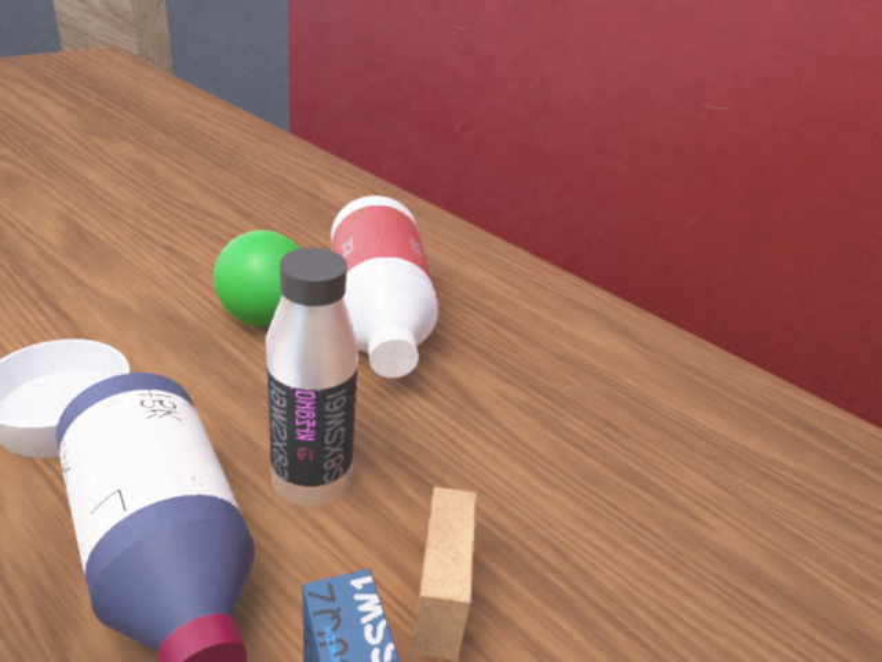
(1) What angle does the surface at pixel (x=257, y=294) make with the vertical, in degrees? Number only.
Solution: 12
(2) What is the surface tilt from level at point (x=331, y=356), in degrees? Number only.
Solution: 72
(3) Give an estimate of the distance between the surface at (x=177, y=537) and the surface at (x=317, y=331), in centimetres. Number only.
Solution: 10.2
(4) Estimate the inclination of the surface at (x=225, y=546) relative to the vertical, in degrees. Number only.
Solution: 37
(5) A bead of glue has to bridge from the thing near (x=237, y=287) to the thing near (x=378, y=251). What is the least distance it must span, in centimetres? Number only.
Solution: 1.5
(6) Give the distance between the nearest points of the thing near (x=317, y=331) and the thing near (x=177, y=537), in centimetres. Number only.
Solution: 2.8
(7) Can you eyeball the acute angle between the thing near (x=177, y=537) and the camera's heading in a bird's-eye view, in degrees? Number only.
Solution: 35
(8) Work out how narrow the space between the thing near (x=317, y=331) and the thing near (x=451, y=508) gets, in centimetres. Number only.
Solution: 5.5
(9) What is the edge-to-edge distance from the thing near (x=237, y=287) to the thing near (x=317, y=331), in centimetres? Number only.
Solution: 10.3
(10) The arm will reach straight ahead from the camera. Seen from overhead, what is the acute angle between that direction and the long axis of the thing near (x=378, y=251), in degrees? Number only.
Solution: 13
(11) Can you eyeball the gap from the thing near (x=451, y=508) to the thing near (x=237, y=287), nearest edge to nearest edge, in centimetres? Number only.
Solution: 19.2
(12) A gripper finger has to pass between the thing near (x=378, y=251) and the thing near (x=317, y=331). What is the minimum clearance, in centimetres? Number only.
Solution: 4.8
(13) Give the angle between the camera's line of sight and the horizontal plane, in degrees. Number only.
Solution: 35
